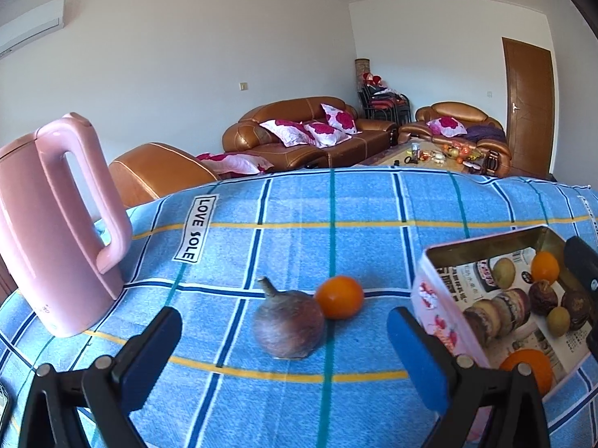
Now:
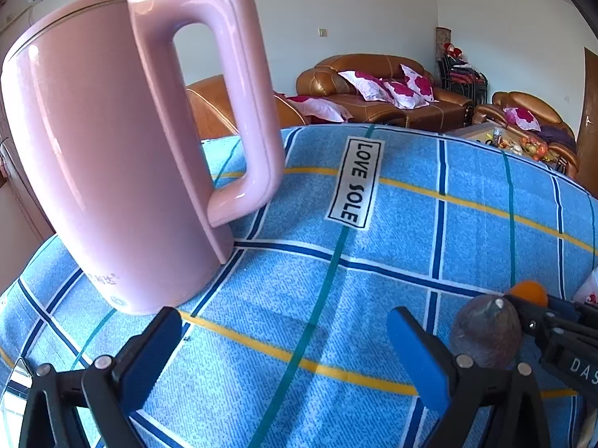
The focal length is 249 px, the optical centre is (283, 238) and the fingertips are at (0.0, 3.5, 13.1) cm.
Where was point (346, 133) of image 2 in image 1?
[194, 194]
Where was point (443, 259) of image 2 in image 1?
[255, 274]
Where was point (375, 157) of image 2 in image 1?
[210, 208]
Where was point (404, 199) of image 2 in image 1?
[226, 235]
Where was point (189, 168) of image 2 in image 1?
[81, 240]
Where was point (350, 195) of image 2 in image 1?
[191, 240]
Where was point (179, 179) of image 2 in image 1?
[78, 248]
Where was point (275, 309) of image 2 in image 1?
[136, 321]
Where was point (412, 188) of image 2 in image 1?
[234, 225]
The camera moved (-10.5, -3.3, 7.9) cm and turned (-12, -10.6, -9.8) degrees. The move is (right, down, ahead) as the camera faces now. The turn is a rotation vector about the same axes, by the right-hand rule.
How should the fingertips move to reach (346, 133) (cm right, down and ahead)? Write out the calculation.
Match in image 1: (194, 194)
Lens distortion: too large to triangulate
Estimated depth: about 22.6 cm
Right of the camera: about 6.2 cm
Down from the camera: about -10.4 cm
From the fingertips = (right, down, depth) - fingertips = (6.2, -10.4, 22.6) - (0.0, 3.5, 13.1) = (6.2, -13.9, 9.5) cm
Between the fingers? no
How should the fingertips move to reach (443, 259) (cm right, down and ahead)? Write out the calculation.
Match in image 1: (255, 274)
Lens distortion: too large to triangulate
Estimated depth: about 15.8 cm
Right of the camera: about 12.0 cm
Down from the camera: about 1.6 cm
From the fingertips = (right, down, depth) - fingertips = (12.0, 1.6, 15.8) - (0.0, 3.5, 13.1) = (12.0, -1.9, 2.7) cm
Between the fingers? no
